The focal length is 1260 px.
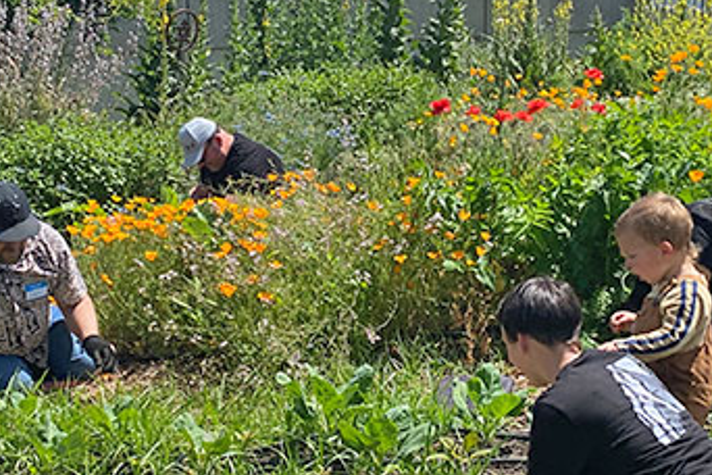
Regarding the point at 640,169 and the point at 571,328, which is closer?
the point at 571,328

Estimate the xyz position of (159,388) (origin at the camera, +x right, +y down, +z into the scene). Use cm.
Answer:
(-82, 63, 520)

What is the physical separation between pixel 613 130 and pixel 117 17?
371 inches

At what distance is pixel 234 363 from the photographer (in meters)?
5.51

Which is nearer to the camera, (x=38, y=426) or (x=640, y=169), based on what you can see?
(x=38, y=426)

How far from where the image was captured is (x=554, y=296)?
129 inches

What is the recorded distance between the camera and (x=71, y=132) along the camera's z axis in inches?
331

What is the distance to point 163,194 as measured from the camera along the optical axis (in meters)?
7.42

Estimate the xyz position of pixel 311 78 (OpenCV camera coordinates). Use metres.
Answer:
(-0.42, -1.47, 11.70)

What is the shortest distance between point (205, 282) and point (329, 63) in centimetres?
826

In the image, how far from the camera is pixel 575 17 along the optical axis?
928 inches

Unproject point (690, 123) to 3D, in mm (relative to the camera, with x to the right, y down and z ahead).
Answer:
(1842, -623, 7067)

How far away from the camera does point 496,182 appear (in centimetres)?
591

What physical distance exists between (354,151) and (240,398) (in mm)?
4223

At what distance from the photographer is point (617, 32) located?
14.2 meters

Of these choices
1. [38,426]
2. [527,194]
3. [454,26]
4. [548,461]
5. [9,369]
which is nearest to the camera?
[548,461]

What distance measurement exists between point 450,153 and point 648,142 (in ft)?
4.57

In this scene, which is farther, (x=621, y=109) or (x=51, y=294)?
(x=621, y=109)

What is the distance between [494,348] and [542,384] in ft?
7.74

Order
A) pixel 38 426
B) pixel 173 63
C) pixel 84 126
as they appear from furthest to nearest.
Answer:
pixel 173 63, pixel 84 126, pixel 38 426

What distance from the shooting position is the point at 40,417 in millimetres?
4295

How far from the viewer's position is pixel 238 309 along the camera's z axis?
5.57 m

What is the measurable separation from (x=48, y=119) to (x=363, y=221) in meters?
4.61
